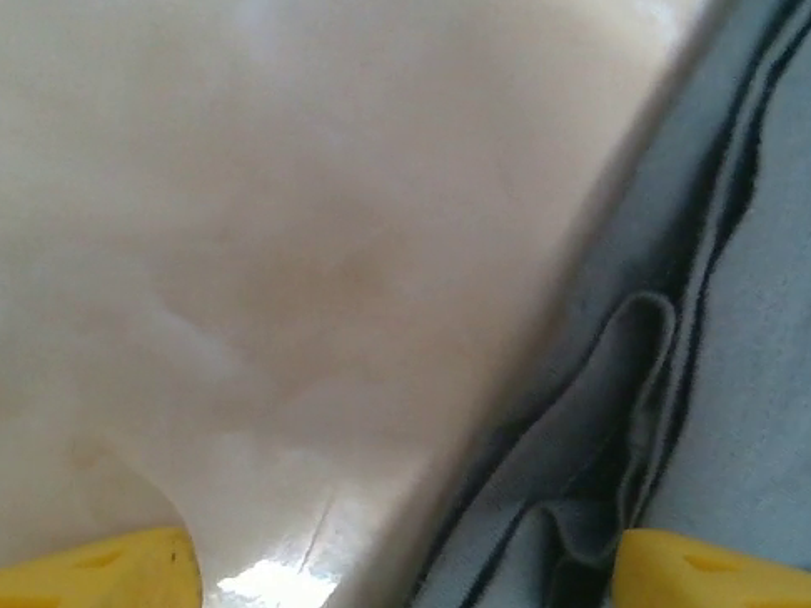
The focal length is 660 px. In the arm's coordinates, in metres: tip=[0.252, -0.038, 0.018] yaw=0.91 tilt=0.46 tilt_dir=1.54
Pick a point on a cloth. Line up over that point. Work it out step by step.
Cloth: pixel (751, 334)
Spot straight below the gripper: (384, 533)
Gap right in the image ~ 0.059 m
Gap up in the image ~ 0.029 m
Image right, in the arm's axes = (cos(yaw), sin(yaw)) = (cos(0.91), sin(0.91)) = (0.614, 0.790)
Image up, in the arm's axes = (-sin(yaw), cos(yaw)) = (-0.790, 0.614)
Move = gap right * image right + gap up * image up = 0.059 * (0.614, 0.790) + 0.029 * (-0.790, 0.614) = (0.013, 0.064) m
Target = tip + move = (0.252, -0.038) + (0.013, 0.064) = (0.265, 0.026) m
Distance to move = sqrt(0.013**2 + 0.064**2) = 0.065 m
Lined up before the move (within 0.02 m)? 0.065 >= 0.02, so no
